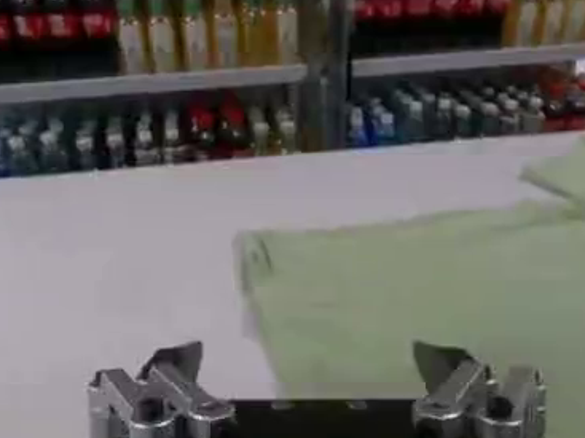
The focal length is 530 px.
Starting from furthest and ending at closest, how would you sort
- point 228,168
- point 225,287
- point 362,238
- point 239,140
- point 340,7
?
point 239,140, point 340,7, point 228,168, point 362,238, point 225,287

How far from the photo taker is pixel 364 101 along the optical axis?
4.981 ft

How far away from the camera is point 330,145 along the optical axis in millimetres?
1297

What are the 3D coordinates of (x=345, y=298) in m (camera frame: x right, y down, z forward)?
(0.038, 0.058, 0.384)

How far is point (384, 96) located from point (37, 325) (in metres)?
1.32

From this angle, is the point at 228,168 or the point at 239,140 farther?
the point at 239,140

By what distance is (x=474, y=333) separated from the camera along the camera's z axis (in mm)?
350

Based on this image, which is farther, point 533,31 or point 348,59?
point 533,31

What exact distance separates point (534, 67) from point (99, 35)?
126.1 cm

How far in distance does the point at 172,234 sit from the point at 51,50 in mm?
913

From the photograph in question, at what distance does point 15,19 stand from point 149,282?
98.7cm

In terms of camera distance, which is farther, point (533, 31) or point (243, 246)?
point (533, 31)

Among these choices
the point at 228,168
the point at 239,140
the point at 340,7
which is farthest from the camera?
the point at 239,140

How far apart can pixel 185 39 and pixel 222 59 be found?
3.77 inches

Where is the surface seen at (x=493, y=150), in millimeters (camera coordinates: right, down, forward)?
(238, -81, 632)

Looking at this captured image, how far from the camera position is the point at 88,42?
3.848 ft

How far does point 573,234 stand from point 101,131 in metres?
1.17

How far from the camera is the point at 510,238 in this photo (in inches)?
18.04

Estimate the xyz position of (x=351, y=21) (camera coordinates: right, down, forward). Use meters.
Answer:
(0.128, -0.431, 1.155)

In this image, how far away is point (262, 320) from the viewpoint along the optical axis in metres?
0.36

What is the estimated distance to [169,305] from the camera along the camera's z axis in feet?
1.24

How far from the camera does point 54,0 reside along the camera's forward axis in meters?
1.12

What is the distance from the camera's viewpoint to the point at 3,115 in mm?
1377
